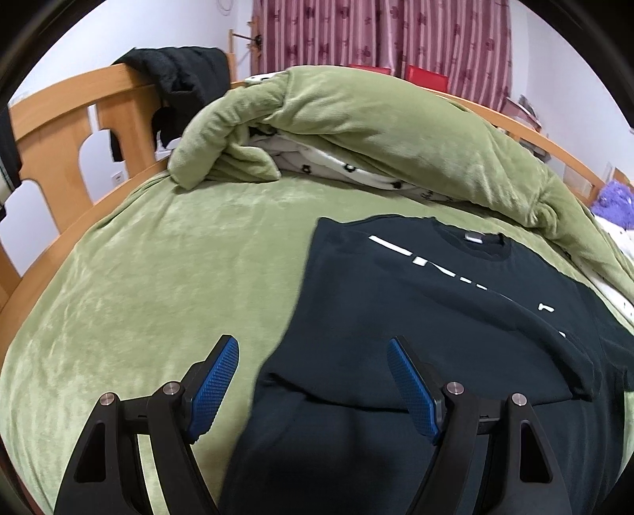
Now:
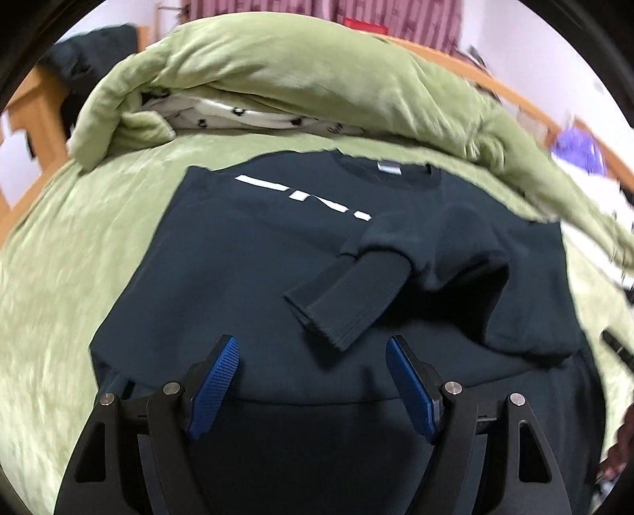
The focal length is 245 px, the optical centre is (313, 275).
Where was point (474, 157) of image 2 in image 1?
[533, 223]
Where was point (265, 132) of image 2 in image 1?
[368, 190]
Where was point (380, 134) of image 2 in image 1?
[462, 202]
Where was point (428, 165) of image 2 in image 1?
[500, 235]
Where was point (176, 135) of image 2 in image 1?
[282, 176]
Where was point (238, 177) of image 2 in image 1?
[370, 237]
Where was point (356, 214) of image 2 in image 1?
[461, 279]
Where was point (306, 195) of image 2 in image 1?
[425, 261]
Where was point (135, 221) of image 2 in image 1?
[270, 257]
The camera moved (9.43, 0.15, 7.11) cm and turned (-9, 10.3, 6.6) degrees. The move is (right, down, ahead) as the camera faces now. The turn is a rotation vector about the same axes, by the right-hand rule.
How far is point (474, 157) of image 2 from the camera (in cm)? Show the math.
Same point in image 1: (533, 223)
Lens distortion: too large to triangulate
Depth by eye ≈ 39.5 cm
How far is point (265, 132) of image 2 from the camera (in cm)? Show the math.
Same point in image 1: (368, 190)
Lens distortion: too large to triangulate
Depth by eye ≈ 38.2 cm
